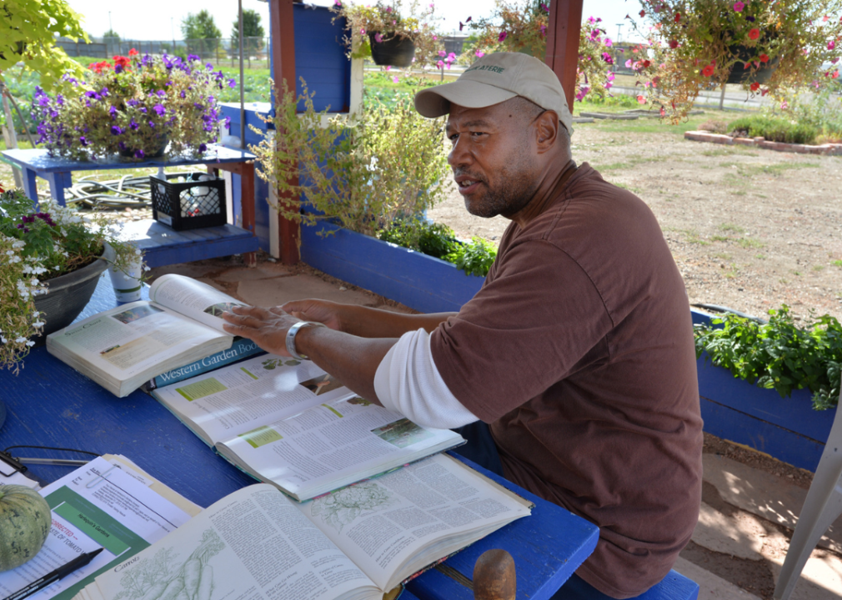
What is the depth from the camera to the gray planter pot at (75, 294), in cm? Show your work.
Opposite edges: (35, 306), (107, 265)
Physical span across the line of sight: about 21.1 cm
Span in pixels = sqrt((107 - 35)^2 + (306 - 265)^2) = 83 px
Focal length: about 610 px
Distance = focal length * physical span / span in pixels = 610 * 21.1 / 83 = 155.1 cm
